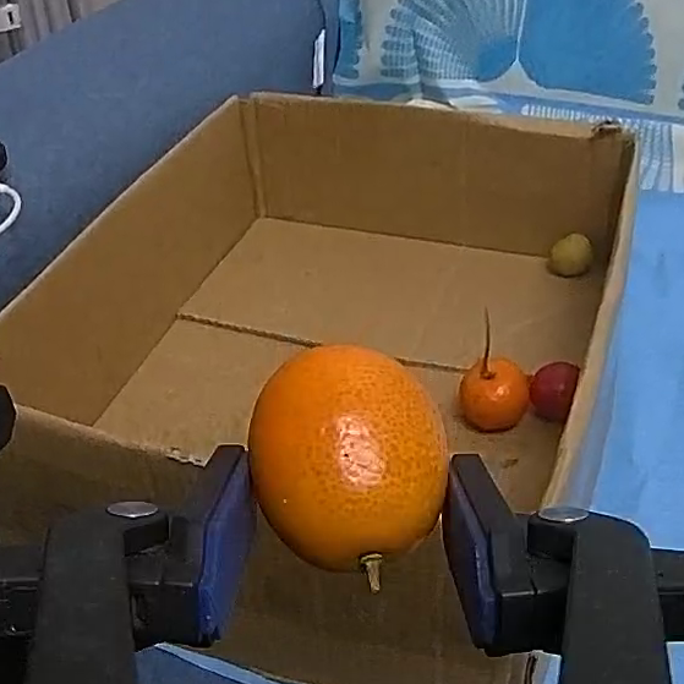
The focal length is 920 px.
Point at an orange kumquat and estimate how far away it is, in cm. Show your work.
Position in the image: (348, 472)
Endpoints: (305, 561), (390, 357)
Size in pixels = √((390 − 305)² + (561 − 357)²) = 221 px
Actual size ≈ 3.4 cm
Depth = focal length × actual size ÷ size in pixels = 920 × 3.4 ÷ 221 = 14.2 cm
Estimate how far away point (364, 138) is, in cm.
62.8
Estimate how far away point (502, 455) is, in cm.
46.9
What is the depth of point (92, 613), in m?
0.076
